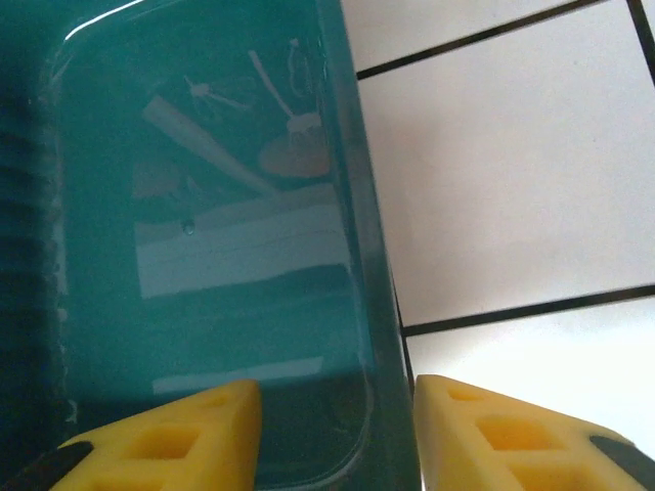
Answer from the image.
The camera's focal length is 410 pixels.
The surface at [179, 253] sits 16.8 cm from the camera.
Comparing the surface at [273, 90] and the surface at [627, 77], the more distant object is the surface at [273, 90].
The distance between the camera and the surface at [141, 153] comes out to 17.8 cm.
